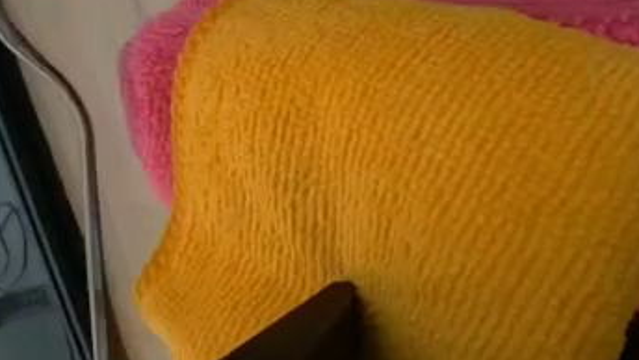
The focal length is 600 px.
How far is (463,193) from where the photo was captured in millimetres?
88

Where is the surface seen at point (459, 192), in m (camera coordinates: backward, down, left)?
(-0.089, 0.002, -0.021)

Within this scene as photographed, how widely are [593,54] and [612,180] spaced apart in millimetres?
21

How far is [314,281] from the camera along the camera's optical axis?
0.110m

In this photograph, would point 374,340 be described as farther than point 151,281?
No

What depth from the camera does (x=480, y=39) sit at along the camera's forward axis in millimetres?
96

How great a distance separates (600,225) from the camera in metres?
0.079

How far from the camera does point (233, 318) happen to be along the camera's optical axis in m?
0.122

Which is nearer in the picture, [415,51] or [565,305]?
[565,305]

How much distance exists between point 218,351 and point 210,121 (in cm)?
4.6

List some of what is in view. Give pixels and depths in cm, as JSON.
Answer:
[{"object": "folded orange towel", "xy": [428, 153], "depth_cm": 9.3}]

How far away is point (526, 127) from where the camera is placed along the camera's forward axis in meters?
0.086

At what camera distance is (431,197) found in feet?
0.300

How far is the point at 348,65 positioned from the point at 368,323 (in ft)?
0.148

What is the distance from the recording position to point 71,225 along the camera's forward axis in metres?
0.370

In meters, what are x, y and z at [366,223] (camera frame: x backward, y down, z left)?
(-0.100, 0.007, -0.008)

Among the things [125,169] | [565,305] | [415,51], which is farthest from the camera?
[125,169]

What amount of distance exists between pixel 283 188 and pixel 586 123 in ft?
0.184
